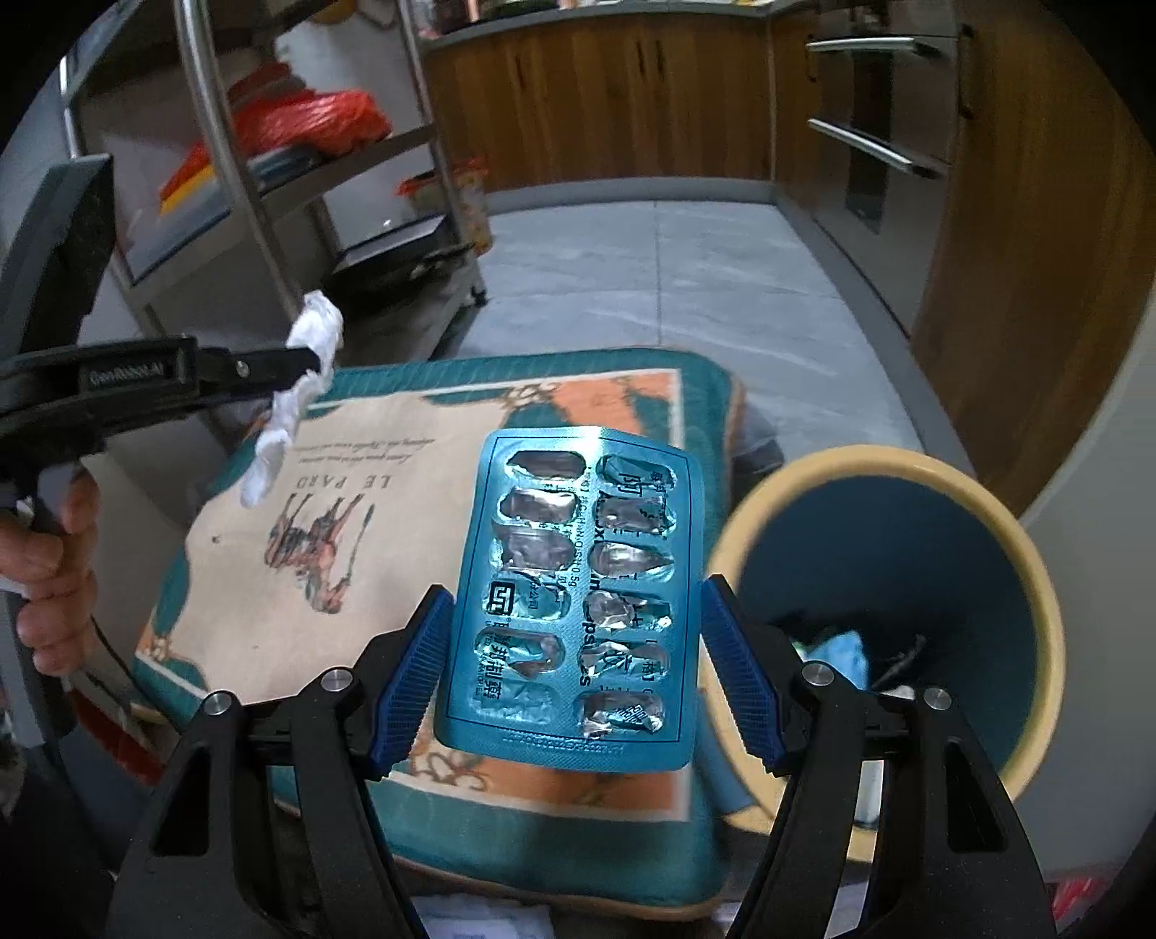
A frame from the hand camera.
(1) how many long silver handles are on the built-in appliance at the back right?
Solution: there are two silver handles.
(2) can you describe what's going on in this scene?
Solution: a gripper with blue pads is holding up a shiny blue blister pack over a green and beige cushion, next to a yellow-rimmed bin with some rubbish in it. on the left, a hand holds another black gripper with something white and crumpled at its tip. behind is a kitchen with wooden cabinets, a grey tiled floor and a metal shelf rack.
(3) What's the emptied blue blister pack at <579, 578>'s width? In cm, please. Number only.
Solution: 6.3
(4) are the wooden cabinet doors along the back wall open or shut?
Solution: they're shut
